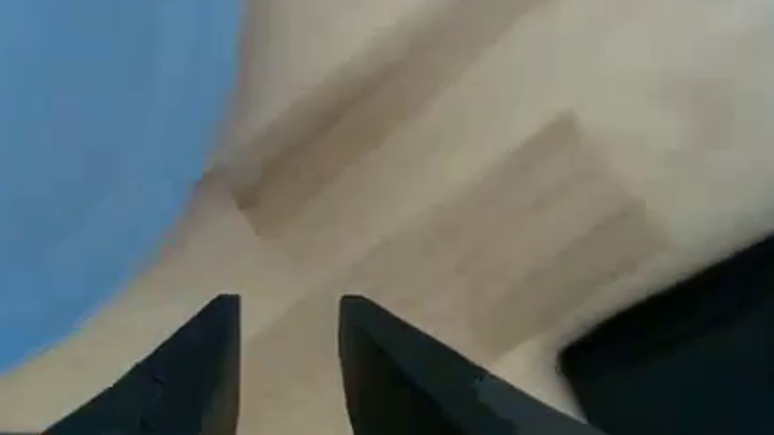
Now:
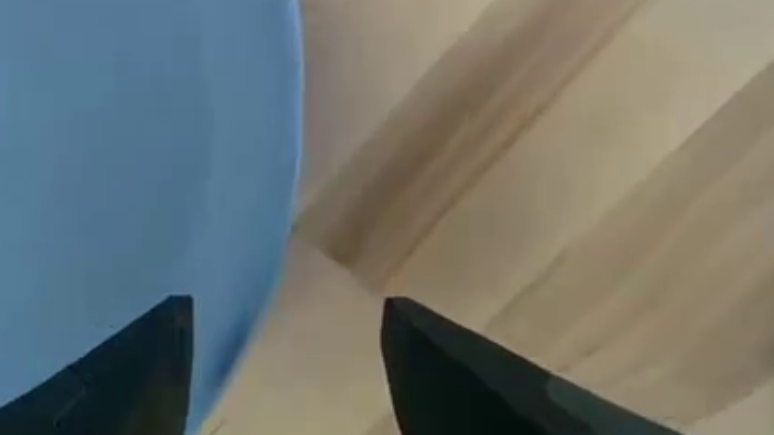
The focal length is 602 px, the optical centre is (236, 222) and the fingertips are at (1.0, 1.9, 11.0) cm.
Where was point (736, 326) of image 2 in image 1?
[520, 294]
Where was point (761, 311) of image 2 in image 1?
[538, 286]
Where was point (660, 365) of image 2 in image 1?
[467, 317]
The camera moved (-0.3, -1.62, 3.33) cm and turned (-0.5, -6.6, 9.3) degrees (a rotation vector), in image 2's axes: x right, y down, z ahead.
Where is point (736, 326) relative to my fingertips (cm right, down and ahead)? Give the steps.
In image 1: (520, 294)
Lens distortion: small
With the camera's turn undone = (520, 294) rotated by (0.5, 6.6, -9.3) degrees = (618, 238)
Parallax in x = 618 - 736 = -118 px
Pixels from centre = 618 - 236 = 382 px
Depth = (focal length × move right - pixels from centre × move ahead) / parallax = (602 × (-0.3) - 382 × 3.33) / (-118) = (-180.6 - 1272.06) / (-118) = -1452.66 / (-118) = 12.3 cm
Right of the camera ≈ 10.4 cm
Down from the camera ≈ 2.2 cm
Offset = (right, down, depth) - fingertips = (10.4, 2.2, 12.3) - (1.0, 1.9, 11.0) = (9.4, 0.3, 1.3) cm
Between the fingers? no
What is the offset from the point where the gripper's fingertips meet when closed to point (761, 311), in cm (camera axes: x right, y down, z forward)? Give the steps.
In image 1: (538, 286)
Lens distortion: small
With the camera's turn undone = (538, 286) rotated by (0.5, 6.6, -9.3) degrees = (637, 226)
Parallax in x = 637 - 761 = -124 px
Pixels from centre = 637 - 236 = 401 px
Depth = (focal length × move right - pixels from centre × move ahead) / parallax = (602 × (-0.3) - 401 × 3.33) / (-124) = (-180.6 - 1335.33) / (-124) = -1515.93 / (-124) = 12.2 cm
Right of the camera ≈ 10.8 cm
Down from the camera ≈ 1.9 cm
Offset = (right, down, depth) - fingertips = (10.8, 1.9, 12.2) - (1.0, 1.9, 11.0) = (9.8, 0.0, 1.2) cm
Between the fingers? no
